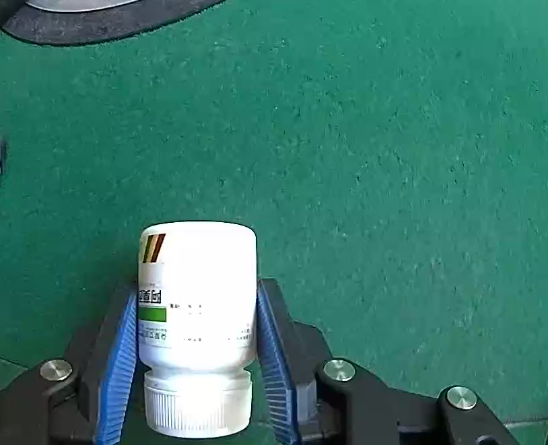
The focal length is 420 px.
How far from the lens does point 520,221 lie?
0.130 metres

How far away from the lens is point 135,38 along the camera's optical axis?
160mm

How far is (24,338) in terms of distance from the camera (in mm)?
140

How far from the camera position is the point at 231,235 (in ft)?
0.350

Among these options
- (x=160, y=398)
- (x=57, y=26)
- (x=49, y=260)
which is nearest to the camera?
(x=160, y=398)

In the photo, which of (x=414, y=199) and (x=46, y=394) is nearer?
(x=46, y=394)

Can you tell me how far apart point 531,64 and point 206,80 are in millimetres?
136

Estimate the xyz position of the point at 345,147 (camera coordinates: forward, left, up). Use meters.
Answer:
(0.142, -0.025, 0.025)

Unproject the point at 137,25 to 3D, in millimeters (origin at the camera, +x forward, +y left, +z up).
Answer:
(161, 58, 87)

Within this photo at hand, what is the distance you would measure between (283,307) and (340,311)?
0.031 m

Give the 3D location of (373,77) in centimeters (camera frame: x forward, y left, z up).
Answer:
(14.5, -3.9, 5.3)

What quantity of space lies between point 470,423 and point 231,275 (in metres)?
0.068

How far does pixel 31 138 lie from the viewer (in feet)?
0.514

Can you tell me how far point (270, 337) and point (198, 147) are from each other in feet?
0.259

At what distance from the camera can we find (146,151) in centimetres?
14.9

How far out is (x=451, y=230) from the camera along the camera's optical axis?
13.3 centimetres

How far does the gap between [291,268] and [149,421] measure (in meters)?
0.065

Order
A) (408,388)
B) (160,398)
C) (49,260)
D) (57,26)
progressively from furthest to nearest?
(57,26) > (49,260) > (408,388) > (160,398)

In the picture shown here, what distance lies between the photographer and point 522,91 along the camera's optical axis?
0.138 m

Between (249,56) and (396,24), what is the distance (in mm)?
62

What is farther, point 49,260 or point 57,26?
point 57,26

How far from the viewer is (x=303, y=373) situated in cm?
8.3

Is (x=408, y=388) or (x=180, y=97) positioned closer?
(x=408, y=388)
